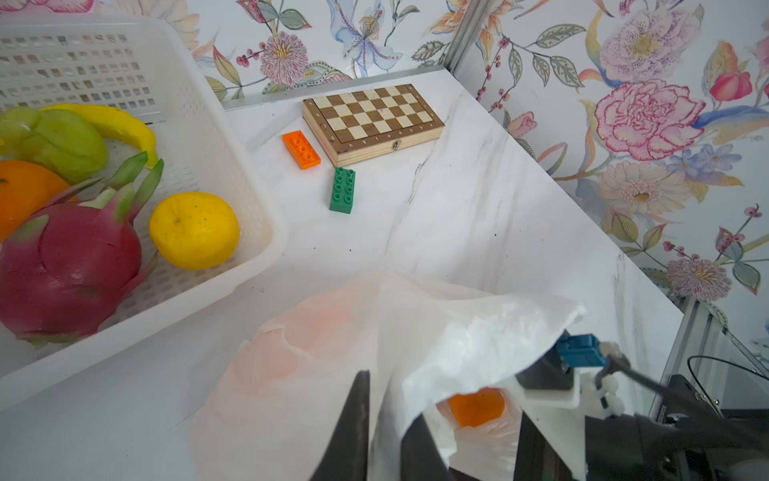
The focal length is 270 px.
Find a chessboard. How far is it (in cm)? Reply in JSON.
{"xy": [364, 124], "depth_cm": 46.0}
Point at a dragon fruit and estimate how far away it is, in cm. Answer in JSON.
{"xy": [70, 257], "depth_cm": 20.6}
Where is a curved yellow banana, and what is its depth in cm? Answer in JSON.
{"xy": [113, 122], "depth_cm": 32.2}
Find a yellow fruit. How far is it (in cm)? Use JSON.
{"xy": [193, 223], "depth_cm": 25.5}
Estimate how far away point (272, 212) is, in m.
0.25
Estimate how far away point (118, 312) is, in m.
0.26
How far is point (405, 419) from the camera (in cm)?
7.0
